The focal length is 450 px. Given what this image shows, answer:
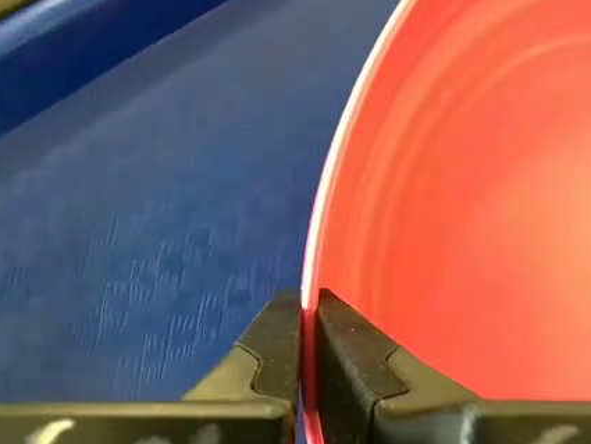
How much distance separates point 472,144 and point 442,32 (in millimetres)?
31

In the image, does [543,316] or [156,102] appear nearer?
[543,316]

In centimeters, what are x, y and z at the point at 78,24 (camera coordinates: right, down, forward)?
(-7.3, -6.6, 14.7)

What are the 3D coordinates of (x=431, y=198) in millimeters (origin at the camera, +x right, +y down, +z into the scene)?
(37, -6, 126)

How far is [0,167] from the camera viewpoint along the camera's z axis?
0.149 meters

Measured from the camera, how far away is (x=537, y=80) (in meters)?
0.136

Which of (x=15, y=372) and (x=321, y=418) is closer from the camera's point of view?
(x=321, y=418)

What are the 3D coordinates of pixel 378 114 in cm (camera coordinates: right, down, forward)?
(2.0, -2.6, 11.2)

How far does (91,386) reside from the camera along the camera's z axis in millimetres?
145

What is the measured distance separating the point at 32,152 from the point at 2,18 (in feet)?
0.142

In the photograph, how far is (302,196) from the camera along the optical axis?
0.171 meters

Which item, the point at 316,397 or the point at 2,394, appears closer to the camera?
the point at 316,397

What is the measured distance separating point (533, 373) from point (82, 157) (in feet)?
0.530

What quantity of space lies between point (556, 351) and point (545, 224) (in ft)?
0.125

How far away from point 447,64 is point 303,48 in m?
0.073

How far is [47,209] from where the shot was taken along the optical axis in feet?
0.492

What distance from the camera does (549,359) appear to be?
0.137 meters

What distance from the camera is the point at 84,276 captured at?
15.0cm

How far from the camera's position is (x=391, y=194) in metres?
0.120

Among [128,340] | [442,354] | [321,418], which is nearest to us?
[321,418]

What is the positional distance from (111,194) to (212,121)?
0.148 feet

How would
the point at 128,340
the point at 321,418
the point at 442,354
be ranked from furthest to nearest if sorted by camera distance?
the point at 128,340 → the point at 442,354 → the point at 321,418

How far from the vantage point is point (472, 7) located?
4.70 inches
